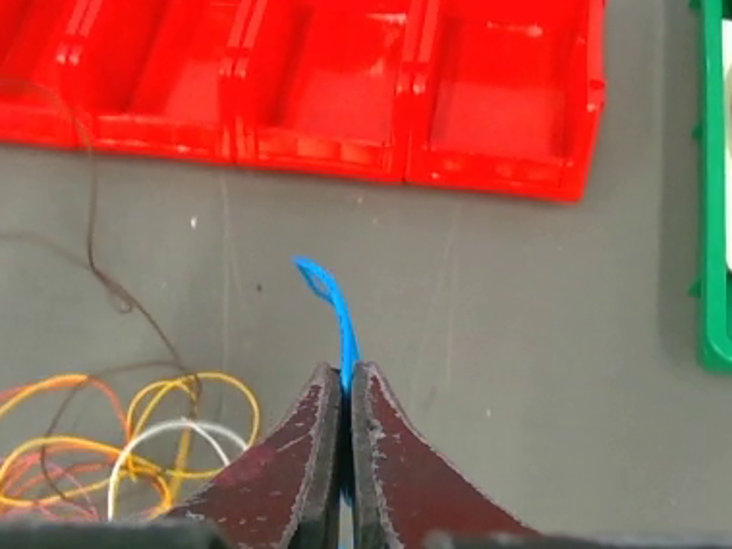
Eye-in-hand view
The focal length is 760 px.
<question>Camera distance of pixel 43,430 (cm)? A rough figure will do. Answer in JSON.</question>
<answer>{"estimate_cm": 50}</answer>
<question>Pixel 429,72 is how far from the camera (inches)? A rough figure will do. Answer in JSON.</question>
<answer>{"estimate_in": 20}</answer>
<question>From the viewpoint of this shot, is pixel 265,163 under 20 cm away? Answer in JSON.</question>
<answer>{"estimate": false}</answer>
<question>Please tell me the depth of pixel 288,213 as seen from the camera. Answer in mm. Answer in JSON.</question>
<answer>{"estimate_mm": 554}</answer>
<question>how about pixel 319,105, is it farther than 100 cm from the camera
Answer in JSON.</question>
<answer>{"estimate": false}</answer>
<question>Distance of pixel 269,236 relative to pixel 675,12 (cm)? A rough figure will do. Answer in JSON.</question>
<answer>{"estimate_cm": 37}</answer>
